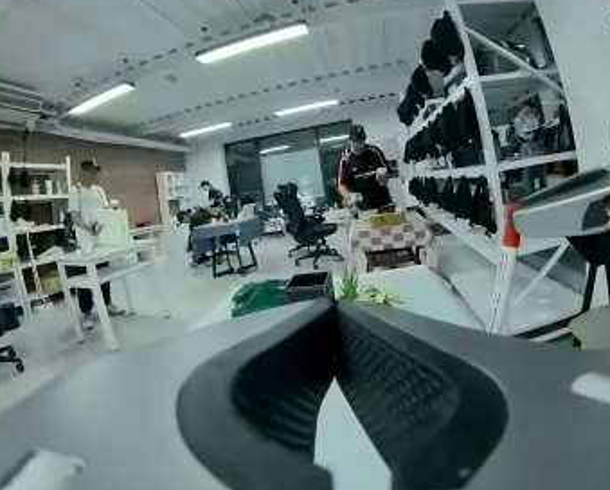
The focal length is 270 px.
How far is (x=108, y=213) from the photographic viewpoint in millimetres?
2324

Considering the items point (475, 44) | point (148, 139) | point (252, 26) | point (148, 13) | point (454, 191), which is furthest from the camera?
point (148, 139)

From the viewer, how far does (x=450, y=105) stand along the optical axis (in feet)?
3.840

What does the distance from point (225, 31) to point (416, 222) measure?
2699mm

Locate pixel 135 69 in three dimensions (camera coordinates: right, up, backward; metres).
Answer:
(-2.175, 2.025, -2.622)

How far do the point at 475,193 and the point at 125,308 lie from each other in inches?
138.38

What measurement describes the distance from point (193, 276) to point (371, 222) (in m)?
2.908

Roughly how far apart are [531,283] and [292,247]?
402.5cm

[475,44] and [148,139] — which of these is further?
[148,139]

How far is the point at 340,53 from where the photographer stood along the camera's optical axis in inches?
118.84

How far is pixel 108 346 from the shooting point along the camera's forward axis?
2058 mm

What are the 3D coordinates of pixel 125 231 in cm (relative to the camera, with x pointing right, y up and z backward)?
(-167.6, 5.5, -234.8)

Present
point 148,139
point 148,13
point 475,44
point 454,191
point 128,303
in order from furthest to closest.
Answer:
point 148,139 → point 128,303 → point 148,13 → point 454,191 → point 475,44

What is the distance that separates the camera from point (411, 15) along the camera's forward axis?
2.174 meters

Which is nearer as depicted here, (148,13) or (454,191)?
(454,191)

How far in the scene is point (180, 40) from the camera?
226.1cm

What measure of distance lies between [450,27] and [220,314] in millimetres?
1450

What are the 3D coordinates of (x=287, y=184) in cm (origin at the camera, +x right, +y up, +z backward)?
(-25.5, 81.8, -366.1)

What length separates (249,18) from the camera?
2.088 meters

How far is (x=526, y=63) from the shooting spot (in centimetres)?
80.4

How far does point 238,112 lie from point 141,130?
193.6cm

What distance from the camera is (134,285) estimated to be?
3758mm

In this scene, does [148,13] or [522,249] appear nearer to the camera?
[522,249]
